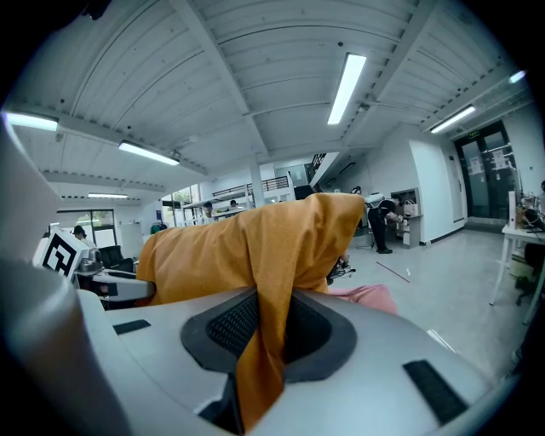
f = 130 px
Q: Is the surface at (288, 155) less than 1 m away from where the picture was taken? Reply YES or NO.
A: NO
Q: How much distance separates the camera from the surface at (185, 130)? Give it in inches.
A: It's about 65.0 in away.
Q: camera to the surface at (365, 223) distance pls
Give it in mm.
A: That's 3940 mm.
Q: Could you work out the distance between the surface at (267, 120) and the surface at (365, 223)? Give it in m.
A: About 4.323 m apart.
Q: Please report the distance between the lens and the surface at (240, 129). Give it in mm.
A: Approximately 2018 mm.
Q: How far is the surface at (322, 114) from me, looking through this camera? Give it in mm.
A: Around 1849 mm.
